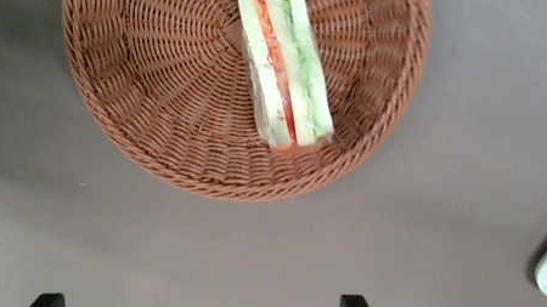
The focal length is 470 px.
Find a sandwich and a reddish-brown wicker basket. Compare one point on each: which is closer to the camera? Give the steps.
Sandwich: at (285, 60), depth ≈ 34.8 cm
Reddish-brown wicker basket: at (129, 70), depth ≈ 44.5 cm
Comparison: 34.8 < 44.5
Closer: sandwich
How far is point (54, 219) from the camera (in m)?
0.537
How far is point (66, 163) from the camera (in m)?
0.504
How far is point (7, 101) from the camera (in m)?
0.480
